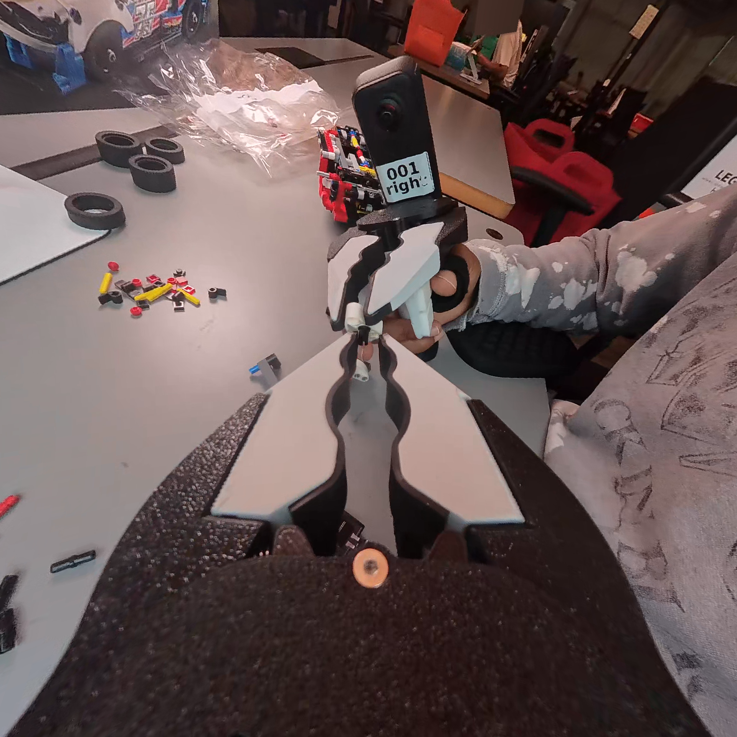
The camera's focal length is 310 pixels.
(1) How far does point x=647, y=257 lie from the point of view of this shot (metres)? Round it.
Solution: 0.30
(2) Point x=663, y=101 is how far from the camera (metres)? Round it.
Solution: 3.98
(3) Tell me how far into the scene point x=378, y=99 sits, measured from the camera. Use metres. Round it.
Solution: 0.20
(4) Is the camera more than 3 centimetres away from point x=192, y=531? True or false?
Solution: True
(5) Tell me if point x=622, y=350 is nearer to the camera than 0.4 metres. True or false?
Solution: False
